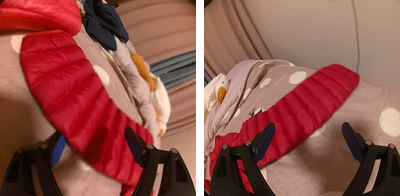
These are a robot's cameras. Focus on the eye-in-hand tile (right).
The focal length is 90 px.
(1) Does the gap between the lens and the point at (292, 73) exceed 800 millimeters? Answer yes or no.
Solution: no
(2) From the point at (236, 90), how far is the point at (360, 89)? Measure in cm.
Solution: approx 55.5 centimeters
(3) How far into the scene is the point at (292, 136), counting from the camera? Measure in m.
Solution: I'd say 0.180 meters.
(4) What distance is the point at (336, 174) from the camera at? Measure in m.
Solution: About 0.109 meters from the camera.
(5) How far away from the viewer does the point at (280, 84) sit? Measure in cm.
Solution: Close to 33.8 centimeters.
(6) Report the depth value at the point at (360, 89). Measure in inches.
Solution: The point at (360, 89) sits about 8.0 inches away.
